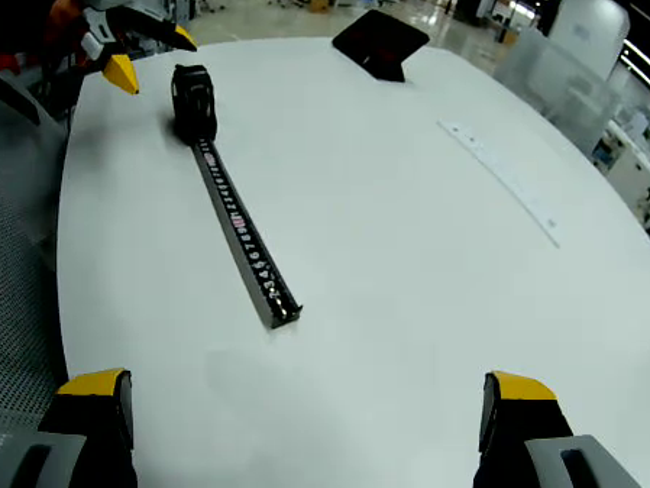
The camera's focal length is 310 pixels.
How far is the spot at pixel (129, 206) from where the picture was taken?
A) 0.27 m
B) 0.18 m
A
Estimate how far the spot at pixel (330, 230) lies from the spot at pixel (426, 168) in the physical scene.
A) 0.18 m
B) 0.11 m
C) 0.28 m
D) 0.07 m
A
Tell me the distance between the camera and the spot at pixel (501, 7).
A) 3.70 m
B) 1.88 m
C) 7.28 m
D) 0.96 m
A
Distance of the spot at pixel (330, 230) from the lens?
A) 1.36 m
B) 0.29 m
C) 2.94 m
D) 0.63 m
B
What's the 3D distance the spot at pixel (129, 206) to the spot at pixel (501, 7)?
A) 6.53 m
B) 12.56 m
A
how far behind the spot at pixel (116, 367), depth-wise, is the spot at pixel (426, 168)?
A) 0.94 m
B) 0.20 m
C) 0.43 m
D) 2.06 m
B
